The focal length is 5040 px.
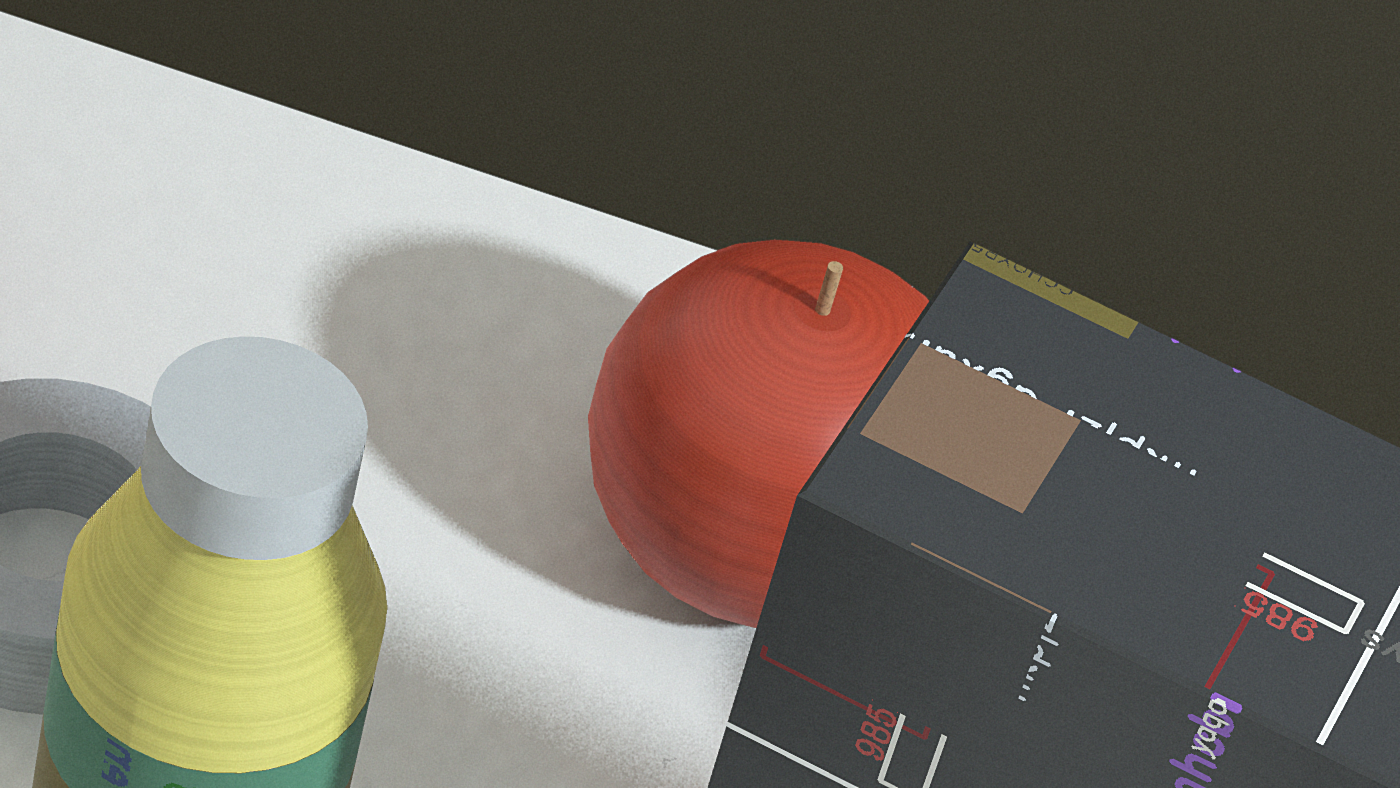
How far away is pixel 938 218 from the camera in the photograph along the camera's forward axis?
1241mm

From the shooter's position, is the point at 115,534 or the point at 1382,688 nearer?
the point at 1382,688

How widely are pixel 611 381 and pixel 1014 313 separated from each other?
0.166 metres

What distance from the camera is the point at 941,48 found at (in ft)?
3.948

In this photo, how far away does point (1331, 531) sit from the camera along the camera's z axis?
656 millimetres

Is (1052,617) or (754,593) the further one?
(754,593)

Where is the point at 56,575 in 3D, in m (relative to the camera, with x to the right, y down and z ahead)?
(-0.106, 0.030, 0.830)

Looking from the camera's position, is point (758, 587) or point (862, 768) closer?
point (862, 768)

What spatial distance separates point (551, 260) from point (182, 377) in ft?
0.691

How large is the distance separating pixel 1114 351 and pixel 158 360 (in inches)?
9.67

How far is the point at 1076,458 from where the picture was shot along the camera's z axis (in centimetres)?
65.6

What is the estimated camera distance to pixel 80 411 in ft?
2.721

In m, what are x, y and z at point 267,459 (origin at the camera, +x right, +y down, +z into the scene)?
(-0.059, 0.009, 0.689)

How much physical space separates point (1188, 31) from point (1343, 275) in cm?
8.0

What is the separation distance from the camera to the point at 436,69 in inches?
49.26

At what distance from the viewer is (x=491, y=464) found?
2.837ft

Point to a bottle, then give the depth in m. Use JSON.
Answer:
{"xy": [223, 589], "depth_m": 0.698}

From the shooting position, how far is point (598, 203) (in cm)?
126.8
